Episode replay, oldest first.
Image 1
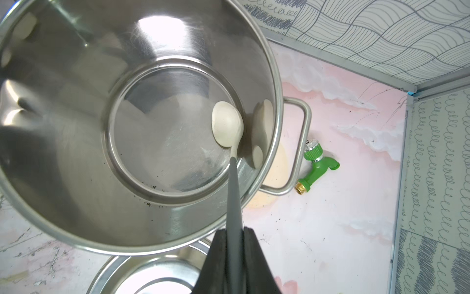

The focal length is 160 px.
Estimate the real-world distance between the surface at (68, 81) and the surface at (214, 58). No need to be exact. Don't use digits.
twenty centimetres
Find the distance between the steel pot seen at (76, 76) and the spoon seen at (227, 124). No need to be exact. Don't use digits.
twenty-one centimetres
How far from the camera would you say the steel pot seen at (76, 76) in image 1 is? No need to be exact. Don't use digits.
twenty-one centimetres
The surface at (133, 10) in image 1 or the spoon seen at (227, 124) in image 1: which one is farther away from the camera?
the spoon seen at (227, 124) in image 1
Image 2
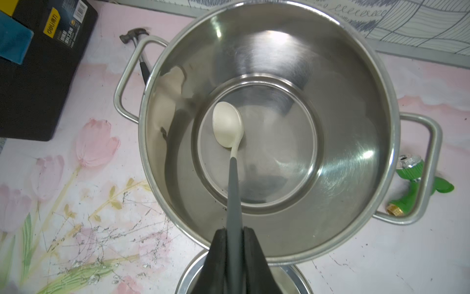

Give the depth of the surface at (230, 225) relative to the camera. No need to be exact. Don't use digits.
nine centimetres
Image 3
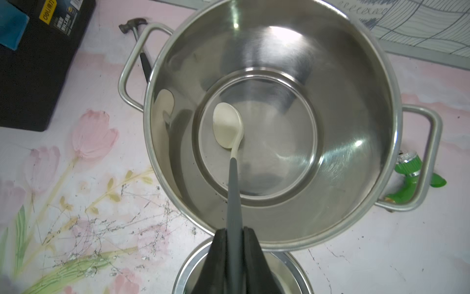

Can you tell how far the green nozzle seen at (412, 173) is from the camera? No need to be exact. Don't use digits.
twenty-eight centimetres
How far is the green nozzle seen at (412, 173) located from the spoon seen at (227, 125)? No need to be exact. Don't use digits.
thirty-two centimetres
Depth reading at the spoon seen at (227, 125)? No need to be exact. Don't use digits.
twenty-nine centimetres
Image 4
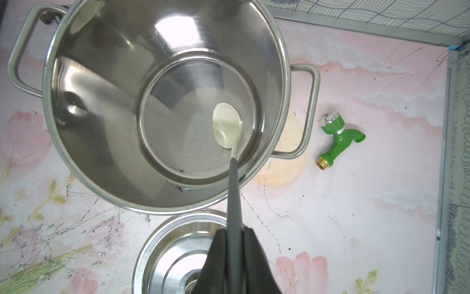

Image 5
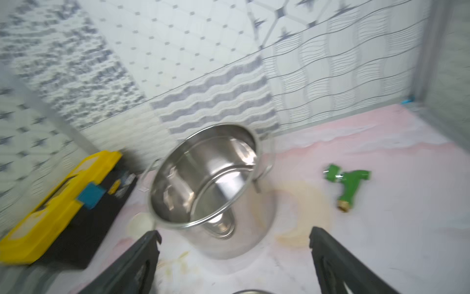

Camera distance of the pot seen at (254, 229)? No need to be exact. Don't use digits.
thirty-three centimetres
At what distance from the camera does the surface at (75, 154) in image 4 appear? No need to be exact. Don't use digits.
eighteen centimetres
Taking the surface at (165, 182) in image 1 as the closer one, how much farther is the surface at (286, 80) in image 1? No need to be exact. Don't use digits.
six centimetres
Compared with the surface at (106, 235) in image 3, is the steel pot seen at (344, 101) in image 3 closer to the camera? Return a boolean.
true
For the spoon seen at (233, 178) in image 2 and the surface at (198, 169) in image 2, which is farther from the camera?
the surface at (198, 169) in image 2
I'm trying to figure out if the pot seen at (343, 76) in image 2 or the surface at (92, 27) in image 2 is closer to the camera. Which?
the pot seen at (343, 76) in image 2
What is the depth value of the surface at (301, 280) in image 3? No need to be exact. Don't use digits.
thirty centimetres
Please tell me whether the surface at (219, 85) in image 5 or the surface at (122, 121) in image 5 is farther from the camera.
the surface at (122, 121) in image 5
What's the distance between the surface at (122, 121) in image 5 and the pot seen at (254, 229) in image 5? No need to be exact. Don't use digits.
sixty-two centimetres
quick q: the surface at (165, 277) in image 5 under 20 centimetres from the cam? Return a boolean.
false
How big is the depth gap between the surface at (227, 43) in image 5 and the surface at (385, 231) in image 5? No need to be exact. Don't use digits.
seventeen centimetres
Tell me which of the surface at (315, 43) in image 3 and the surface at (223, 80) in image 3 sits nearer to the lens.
the surface at (315, 43) in image 3
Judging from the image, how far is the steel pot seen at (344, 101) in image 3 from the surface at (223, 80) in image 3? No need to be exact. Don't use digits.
twenty-one centimetres
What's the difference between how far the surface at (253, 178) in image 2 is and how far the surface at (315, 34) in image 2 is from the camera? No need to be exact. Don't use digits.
twelve centimetres
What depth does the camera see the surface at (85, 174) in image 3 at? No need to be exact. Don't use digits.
thirty-six centimetres
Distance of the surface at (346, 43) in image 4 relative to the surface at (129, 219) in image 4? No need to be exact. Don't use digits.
fifty-seven centimetres
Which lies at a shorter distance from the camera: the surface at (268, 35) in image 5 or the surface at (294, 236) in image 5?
the surface at (294, 236) in image 5
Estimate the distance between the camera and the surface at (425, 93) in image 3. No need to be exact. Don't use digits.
thirty-two centimetres
